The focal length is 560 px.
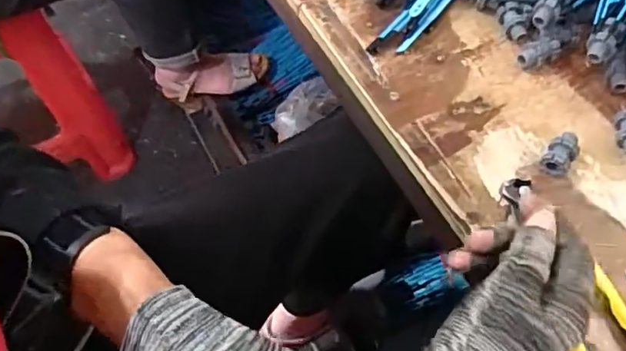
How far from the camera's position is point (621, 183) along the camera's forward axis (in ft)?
1.477

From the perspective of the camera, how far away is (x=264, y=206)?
523 millimetres

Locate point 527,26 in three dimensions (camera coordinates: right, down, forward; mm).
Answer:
(199, -139, 510)

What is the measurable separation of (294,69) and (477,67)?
2.861ft

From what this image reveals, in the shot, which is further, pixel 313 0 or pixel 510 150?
pixel 313 0

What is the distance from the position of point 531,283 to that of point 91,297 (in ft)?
0.809

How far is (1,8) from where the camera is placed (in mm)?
843

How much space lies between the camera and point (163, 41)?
3.377 feet

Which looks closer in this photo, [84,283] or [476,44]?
[84,283]

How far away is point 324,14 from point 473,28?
0.143 meters

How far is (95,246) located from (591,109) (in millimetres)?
419

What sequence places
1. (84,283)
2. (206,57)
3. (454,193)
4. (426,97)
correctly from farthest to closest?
(206,57), (426,97), (454,193), (84,283)

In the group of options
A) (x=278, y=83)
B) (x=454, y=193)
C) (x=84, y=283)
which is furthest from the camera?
(x=278, y=83)

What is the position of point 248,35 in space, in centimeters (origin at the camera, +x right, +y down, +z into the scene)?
(-16.8, -36.6, 147.6)

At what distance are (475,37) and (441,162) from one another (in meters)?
0.152

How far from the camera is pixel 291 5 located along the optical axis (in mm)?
542

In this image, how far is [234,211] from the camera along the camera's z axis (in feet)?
1.712

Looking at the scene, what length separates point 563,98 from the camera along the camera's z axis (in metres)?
0.494

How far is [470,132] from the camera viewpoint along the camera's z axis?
1.530 ft

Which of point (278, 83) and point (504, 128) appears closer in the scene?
point (504, 128)

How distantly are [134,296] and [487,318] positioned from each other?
0.188 metres

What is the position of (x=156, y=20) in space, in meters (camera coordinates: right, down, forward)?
(-0.264, -0.264, 0.969)

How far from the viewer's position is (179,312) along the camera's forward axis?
0.306m
